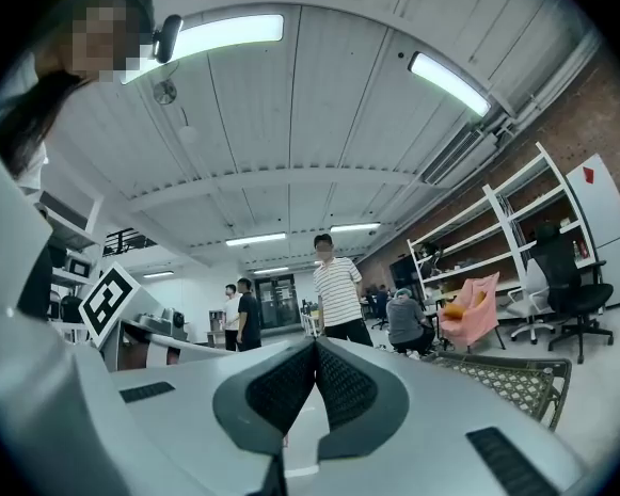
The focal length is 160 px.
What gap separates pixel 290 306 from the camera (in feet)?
16.332

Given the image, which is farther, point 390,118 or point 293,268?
point 293,268

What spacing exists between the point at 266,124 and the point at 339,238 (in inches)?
144.89

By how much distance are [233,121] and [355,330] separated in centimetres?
245.2

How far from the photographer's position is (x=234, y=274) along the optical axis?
15.054ft

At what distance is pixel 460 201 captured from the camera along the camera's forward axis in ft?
8.091

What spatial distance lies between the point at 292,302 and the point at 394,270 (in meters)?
3.304

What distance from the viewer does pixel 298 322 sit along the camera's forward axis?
15.871 feet

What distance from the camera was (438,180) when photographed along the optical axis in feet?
7.712

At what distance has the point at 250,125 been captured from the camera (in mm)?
1502

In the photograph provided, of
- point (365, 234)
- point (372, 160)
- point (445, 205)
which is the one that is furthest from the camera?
point (365, 234)

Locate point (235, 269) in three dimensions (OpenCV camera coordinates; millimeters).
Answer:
(-2282, 633, 4640)

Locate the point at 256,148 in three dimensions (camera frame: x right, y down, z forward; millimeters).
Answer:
(-668, -1244, 1807)

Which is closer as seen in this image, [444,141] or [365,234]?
[444,141]

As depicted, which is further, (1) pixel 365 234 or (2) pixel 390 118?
(1) pixel 365 234

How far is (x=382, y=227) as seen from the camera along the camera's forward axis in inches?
180.88

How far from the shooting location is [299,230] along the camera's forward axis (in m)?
4.100

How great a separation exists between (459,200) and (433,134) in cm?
156.9

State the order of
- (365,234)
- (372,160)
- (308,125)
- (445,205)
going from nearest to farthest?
(308,125) < (372,160) < (445,205) < (365,234)

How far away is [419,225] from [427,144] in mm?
2301

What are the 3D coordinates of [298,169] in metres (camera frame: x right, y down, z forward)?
(-0.174, -1.148, 2.220)

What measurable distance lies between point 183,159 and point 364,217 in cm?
384.5

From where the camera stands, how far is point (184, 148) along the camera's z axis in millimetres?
1501
